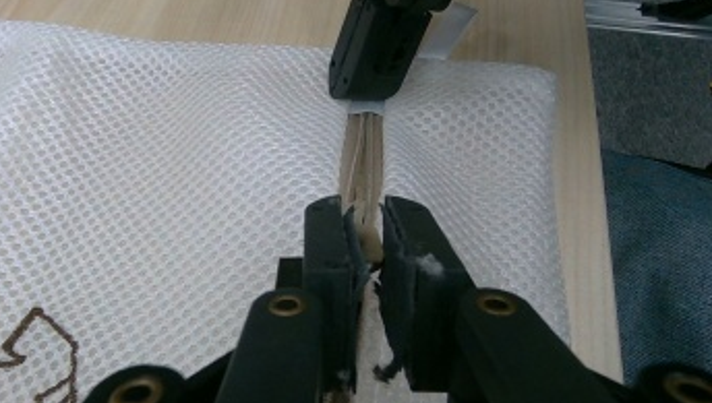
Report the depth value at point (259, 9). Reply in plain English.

It's about 20.6 centimetres away.

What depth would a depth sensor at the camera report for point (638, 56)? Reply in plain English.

101.2 centimetres.

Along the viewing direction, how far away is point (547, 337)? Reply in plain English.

Its depth is about 6.4 centimetres.

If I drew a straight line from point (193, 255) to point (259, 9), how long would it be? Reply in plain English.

roughly 12.3 centimetres

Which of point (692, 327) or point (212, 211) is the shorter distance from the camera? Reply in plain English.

Point (212, 211) is closest.

